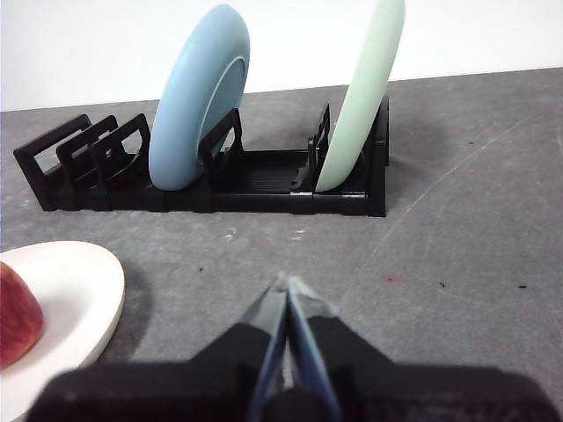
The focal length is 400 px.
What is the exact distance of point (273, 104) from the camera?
2.364ft

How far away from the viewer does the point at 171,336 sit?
29.0 centimetres

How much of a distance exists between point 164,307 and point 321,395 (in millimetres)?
263

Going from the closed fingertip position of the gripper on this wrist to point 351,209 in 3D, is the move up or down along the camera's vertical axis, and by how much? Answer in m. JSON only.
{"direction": "up", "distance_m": 0.026}

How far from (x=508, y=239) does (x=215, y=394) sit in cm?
33.3

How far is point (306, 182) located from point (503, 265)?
0.195 metres

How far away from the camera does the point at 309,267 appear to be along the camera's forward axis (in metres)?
0.332

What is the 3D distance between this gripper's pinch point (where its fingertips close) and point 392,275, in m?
0.196

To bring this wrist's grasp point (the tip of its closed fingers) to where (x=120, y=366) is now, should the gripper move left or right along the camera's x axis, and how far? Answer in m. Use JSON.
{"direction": "left", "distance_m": 0.024}

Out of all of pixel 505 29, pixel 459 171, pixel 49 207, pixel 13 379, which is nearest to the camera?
pixel 13 379

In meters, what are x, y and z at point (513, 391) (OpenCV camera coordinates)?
(0.030, 0.025, 0.054)

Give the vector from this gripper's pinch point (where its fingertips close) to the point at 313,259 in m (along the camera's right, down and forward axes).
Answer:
(0.022, 0.017, 0.206)

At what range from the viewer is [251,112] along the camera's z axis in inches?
27.47

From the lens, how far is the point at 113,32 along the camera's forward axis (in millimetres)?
786

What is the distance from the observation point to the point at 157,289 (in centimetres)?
33.6

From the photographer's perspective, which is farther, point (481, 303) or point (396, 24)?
point (396, 24)

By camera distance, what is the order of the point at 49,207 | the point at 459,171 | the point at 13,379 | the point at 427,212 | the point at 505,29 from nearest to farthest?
1. the point at 13,379
2. the point at 427,212
3. the point at 459,171
4. the point at 49,207
5. the point at 505,29

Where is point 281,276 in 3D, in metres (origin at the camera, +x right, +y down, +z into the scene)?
(-0.006, 0.055, 0.323)

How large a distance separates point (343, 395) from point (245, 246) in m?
0.307

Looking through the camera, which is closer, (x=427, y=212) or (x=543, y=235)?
(x=543, y=235)

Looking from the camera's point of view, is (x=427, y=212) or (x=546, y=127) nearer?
(x=427, y=212)

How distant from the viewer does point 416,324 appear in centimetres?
26.8

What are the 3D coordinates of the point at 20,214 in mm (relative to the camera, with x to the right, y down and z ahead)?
(-323, 6, 481)

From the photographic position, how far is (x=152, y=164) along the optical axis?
1.215ft

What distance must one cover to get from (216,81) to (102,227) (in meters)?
0.207

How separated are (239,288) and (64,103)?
805 millimetres

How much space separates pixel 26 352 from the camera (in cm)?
29.2
